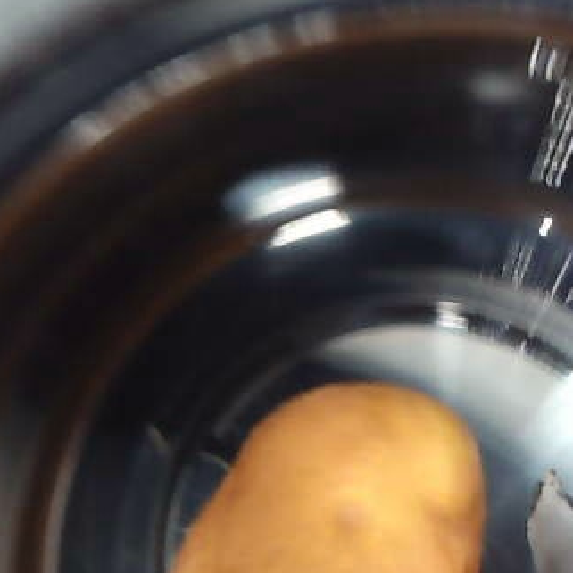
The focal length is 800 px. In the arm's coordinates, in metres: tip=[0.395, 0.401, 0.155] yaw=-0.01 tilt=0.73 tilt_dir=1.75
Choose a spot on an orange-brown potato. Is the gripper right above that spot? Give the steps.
Orange-brown potato: pixel (329, 548)
Where the gripper would land: (268, 518)
Error right in the picture ~ 0.011 m
Error up in the picture ~ -0.005 m
Picture right, in the arm's axes = (cos(yaw), sin(yaw)) = (cos(-0.01), sin(-0.01)) = (1.000, -0.010)
Picture up, in the arm's axes = (-sin(yaw), cos(yaw)) = (0.010, 1.000)
Move = error right * picture right + error up * picture up = 0.011 * (1.000, -0.010) + (-0.005) * (0.010, 1.000) = (0.011, -0.005) m
Goal = tip + move = (0.395, 0.401) + (0.011, -0.005) = (0.406, 0.396) m
Distance to move = sqrt(0.011**2 + (-0.005)**2) = 0.012 m
Lined up (within 0.02 m)? 0.012 < 0.02, so yes
